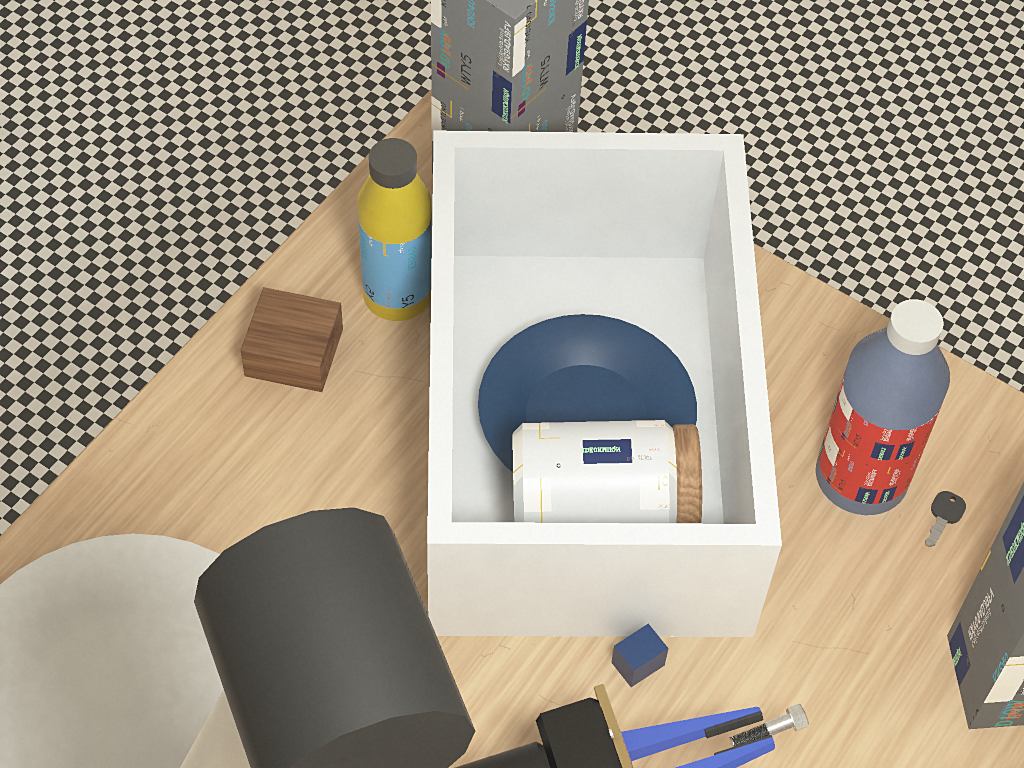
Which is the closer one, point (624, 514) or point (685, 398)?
point (624, 514)

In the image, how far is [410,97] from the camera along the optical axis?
8.512 ft

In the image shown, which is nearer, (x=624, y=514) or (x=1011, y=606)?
(x=1011, y=606)

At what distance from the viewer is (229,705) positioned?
771mm

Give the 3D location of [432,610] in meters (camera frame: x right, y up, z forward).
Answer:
(-0.048, -0.135, 1.180)

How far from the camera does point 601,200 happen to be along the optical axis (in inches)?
51.64

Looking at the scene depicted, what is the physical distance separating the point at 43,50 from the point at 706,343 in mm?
1551

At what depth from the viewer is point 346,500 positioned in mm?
1259

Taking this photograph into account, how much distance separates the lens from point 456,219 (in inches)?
52.26

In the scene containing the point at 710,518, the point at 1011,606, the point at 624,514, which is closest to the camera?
the point at 1011,606

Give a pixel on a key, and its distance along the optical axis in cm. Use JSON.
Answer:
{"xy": [944, 514], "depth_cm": 126.2}

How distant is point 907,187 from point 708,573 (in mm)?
1494

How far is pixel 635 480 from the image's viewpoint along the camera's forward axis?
46.05 inches

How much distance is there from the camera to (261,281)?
134.9cm

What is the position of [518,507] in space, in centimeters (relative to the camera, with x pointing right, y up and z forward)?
(0.4, -7.4, 117.6)

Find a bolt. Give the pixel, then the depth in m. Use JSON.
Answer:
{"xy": [774, 726], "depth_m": 1.045}

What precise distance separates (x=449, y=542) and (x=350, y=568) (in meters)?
0.350

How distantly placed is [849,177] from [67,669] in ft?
5.215

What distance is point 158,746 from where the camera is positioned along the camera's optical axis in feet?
3.811
